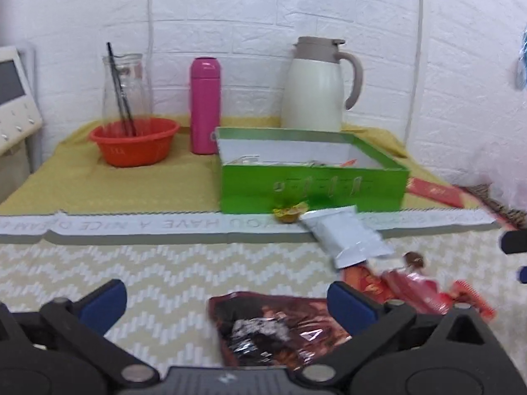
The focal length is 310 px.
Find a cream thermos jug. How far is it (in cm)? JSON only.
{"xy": [319, 85], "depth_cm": 54.4}
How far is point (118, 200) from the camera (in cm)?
42.3
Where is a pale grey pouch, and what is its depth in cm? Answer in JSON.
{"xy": [344, 234], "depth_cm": 31.7}
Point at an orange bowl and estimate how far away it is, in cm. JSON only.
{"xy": [133, 141], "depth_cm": 49.3}
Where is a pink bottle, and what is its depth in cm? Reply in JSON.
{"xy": [205, 107], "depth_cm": 57.6}
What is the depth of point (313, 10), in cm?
57.1
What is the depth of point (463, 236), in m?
0.362
